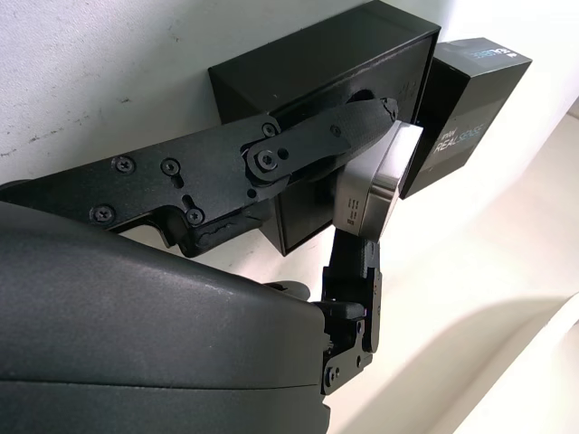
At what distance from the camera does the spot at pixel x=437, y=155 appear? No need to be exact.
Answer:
241 millimetres.
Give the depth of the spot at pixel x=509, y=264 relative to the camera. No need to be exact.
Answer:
939 millimetres.
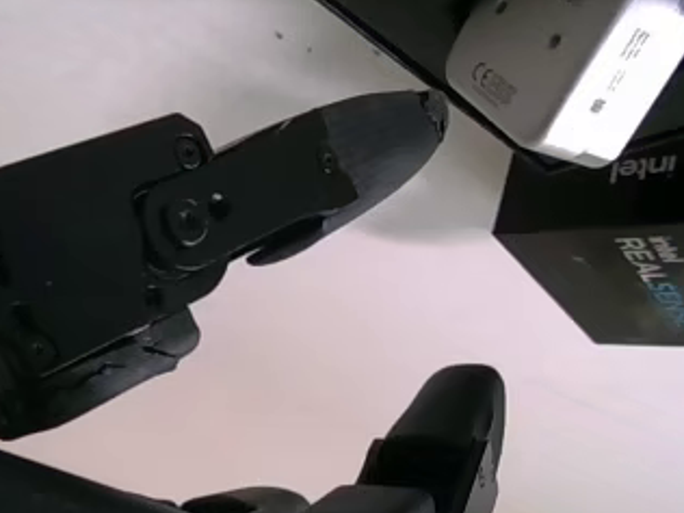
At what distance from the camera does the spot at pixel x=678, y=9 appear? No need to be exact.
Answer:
177 millimetres.
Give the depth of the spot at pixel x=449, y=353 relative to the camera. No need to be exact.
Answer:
558 millimetres.
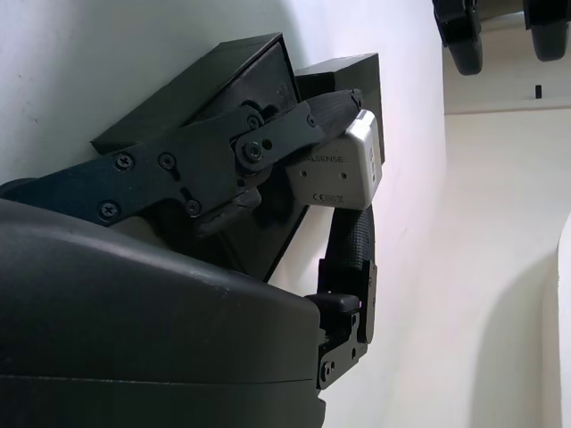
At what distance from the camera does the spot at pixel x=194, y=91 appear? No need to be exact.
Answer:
135 millimetres.
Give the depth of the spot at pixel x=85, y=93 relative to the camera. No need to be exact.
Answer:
130 millimetres.
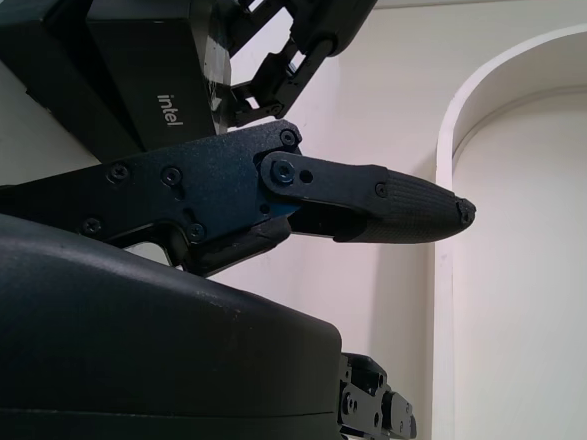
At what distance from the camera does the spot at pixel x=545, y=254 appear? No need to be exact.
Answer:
823 millimetres.
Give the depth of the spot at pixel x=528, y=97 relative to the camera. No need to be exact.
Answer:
1026 millimetres.
